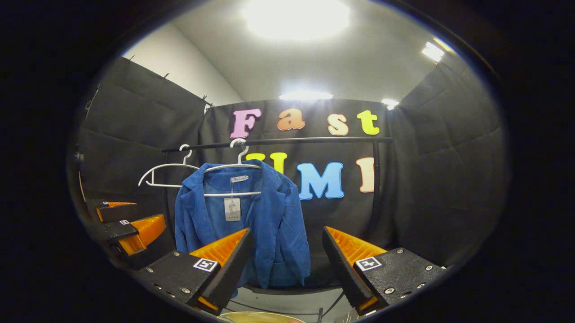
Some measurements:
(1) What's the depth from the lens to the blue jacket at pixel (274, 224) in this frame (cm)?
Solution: roughly 42.7 cm
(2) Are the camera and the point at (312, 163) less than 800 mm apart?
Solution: nope
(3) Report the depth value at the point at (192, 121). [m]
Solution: roughly 1.021 m
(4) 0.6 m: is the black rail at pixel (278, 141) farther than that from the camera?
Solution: nope
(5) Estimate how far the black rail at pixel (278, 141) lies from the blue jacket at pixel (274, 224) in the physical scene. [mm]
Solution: roughly 295 mm
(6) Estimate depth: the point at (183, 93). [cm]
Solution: roughly 88.5 cm
